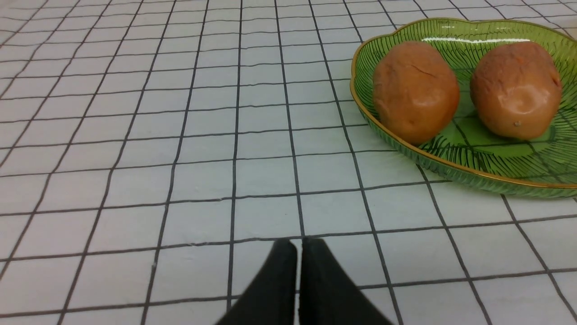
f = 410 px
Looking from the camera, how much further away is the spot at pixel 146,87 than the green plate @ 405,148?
12.3 centimeters.
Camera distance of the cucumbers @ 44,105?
I'd need a view that shows the cucumbers, and this one doesn't.
